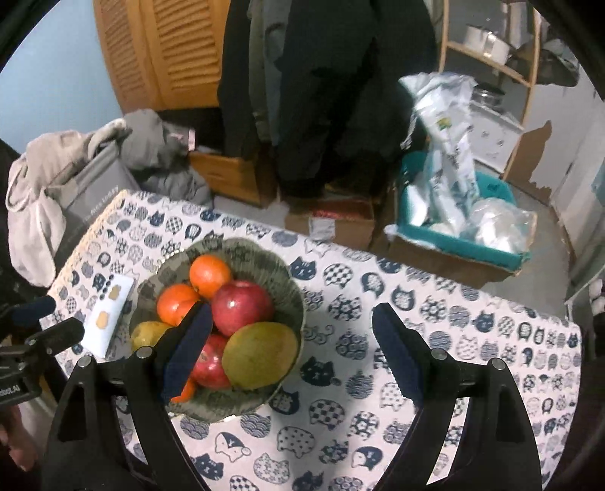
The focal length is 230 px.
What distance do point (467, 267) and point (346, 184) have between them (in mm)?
502

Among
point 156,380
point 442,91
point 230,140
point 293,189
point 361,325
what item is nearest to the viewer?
point 156,380

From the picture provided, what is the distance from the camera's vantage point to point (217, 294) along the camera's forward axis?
0.812ft

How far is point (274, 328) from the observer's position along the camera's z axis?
0.211 metres

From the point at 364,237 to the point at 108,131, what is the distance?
2.811 feet

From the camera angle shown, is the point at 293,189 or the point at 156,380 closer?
the point at 156,380

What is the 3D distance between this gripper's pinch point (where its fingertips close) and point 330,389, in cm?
15.9

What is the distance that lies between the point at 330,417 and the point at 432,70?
71.6cm

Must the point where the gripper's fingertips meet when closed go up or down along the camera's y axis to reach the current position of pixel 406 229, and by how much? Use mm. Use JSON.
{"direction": "up", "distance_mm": 66}

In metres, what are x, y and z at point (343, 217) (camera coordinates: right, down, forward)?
(0.157, -0.083, 0.709)

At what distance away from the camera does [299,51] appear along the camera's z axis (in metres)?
0.317

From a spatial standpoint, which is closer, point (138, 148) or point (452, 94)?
point (452, 94)

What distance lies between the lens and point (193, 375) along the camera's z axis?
211 mm

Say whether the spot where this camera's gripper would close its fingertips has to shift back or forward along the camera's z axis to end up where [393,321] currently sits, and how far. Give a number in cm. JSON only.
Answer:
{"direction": "back", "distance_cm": 3.9}

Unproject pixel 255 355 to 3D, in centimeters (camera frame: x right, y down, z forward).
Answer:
(-3.2, 9.7, 18.6)

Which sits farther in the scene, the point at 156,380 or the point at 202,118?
the point at 202,118

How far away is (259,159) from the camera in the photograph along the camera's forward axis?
74.7 cm

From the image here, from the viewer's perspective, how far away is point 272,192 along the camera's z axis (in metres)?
0.895

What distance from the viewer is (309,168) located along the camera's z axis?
0.518 m

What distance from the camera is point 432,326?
26.5cm

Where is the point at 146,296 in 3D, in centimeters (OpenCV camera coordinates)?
(-21.4, 7.6, 28.8)

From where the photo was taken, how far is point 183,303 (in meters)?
0.265

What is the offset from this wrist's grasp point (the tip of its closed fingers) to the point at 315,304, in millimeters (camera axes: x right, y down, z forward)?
(29, 41, 164)

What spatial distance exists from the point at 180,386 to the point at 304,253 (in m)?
0.280

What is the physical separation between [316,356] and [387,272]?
0.492 feet

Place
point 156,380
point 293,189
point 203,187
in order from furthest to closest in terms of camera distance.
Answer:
1. point 203,187
2. point 293,189
3. point 156,380

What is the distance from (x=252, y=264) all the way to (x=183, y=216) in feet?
0.575
